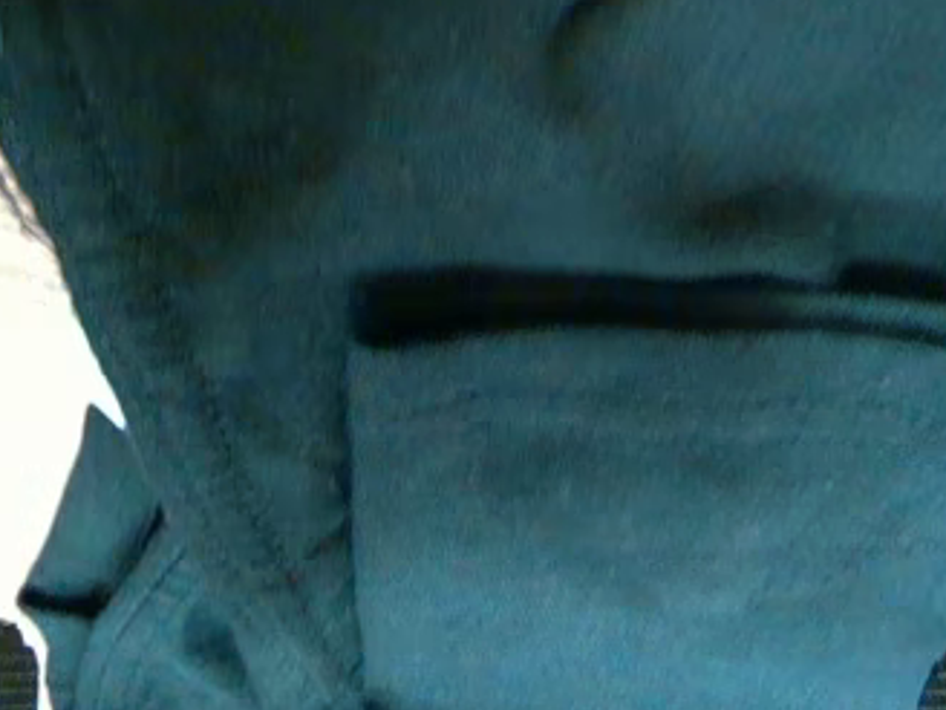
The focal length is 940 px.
wrist camera vertical offset from the gripper axis to the dark fabric near x=742, y=313
About 1.1 cm up.

How far across, left or right, is the dark fabric near x=742, y=313 from the jaws?
Close to 4.2 cm right.

How far away along the pointing direction is the dark fabric near x=742, y=313 from the gripper fingertips?
Estimated 6.5 cm.

